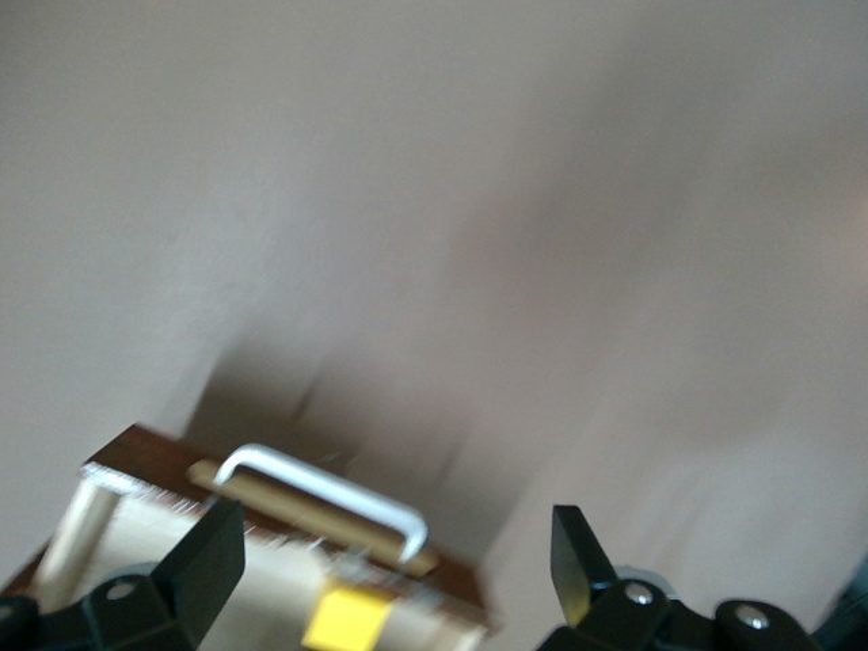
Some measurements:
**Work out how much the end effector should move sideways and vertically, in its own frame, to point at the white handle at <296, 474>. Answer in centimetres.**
You'd move 9.6 centimeters left and 8.1 centimeters down.

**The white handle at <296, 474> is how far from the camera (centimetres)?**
The depth is 40.5 centimeters.

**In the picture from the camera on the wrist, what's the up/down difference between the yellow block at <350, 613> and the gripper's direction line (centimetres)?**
Estimate: 18.1 centimeters down.

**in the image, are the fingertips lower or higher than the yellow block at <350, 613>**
The fingertips are higher in the image.

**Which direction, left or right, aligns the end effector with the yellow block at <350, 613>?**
Hmm, left.

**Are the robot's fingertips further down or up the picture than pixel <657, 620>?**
The robot's fingertips are further up in the picture.

